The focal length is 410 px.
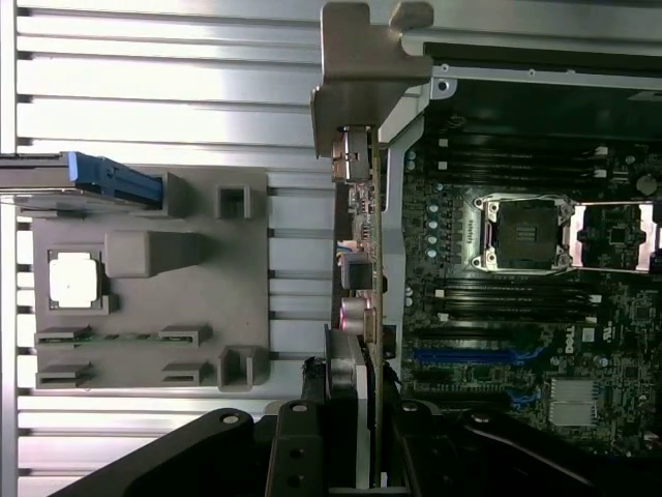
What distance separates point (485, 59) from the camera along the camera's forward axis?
0.739 ft

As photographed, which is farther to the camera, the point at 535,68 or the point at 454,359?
the point at 454,359

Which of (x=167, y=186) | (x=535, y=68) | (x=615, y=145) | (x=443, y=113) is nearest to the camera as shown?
(x=535, y=68)

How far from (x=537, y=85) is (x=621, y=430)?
35.4 cm

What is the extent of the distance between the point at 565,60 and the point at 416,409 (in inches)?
8.70

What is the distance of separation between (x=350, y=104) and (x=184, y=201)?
305 mm

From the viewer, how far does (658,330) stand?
0.39m

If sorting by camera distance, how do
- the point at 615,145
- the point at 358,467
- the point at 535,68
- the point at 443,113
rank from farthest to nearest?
the point at 615,145 → the point at 443,113 → the point at 535,68 → the point at 358,467

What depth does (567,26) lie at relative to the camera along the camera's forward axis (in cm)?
39.3

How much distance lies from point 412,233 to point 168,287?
0.24 meters

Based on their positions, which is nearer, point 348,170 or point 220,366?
point 348,170

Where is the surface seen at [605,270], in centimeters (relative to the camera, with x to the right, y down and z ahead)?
(26.1, 1.7, 38.2)

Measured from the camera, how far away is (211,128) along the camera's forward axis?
387 mm

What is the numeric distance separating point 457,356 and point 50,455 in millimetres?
407

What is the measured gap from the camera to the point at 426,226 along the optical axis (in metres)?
0.38

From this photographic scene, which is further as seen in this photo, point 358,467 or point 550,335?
point 550,335

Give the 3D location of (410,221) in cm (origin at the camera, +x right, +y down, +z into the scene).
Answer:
(7.4, -3.0, 37.7)

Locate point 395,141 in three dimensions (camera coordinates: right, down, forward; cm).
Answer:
(3.9, -6.6, 24.0)

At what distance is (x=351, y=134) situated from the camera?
12.5 cm

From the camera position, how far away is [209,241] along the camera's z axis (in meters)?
0.39

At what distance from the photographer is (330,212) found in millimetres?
394

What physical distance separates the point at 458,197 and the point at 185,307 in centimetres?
27.7

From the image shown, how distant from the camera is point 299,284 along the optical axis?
39.6 cm
